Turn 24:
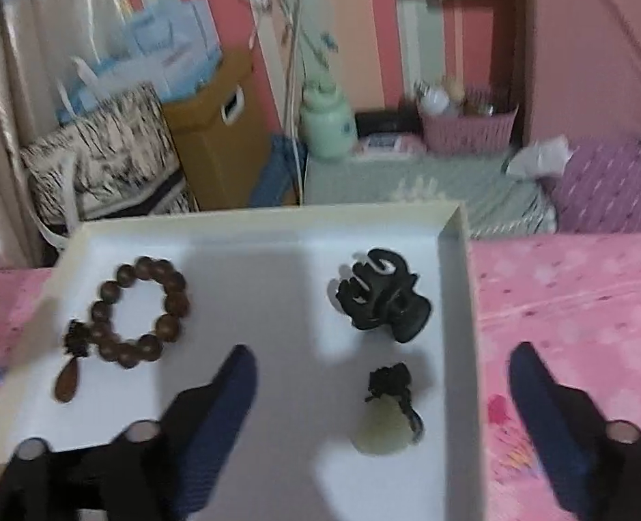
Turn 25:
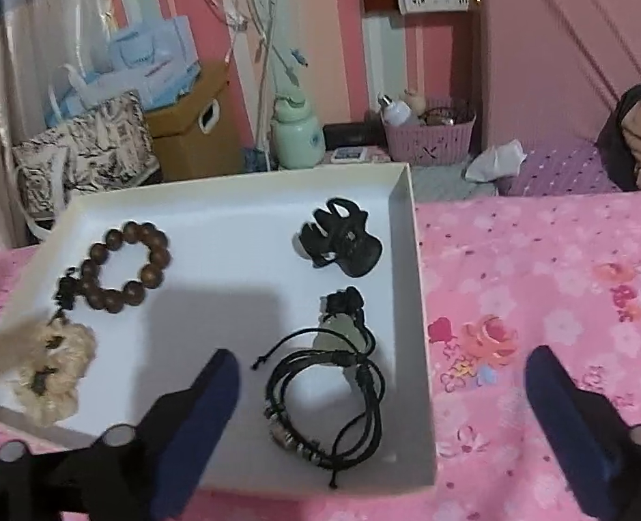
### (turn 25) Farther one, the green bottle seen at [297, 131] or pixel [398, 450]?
The green bottle seen at [297, 131]

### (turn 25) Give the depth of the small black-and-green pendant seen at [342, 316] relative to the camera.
About 26 cm

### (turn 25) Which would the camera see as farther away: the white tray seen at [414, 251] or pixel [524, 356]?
The white tray seen at [414, 251]

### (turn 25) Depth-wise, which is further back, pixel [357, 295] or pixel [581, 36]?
Pixel [581, 36]

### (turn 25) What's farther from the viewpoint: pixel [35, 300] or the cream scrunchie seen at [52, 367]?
Pixel [35, 300]

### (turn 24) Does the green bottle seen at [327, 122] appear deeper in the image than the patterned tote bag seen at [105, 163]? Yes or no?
Yes

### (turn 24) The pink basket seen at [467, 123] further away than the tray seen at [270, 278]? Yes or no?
Yes

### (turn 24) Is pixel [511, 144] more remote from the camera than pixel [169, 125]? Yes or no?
Yes

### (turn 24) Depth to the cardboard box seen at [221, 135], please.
About 73 cm

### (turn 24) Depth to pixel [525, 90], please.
About 66 cm

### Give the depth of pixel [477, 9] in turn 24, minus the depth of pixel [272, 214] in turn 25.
33 cm

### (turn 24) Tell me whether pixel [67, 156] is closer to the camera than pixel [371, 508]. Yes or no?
No

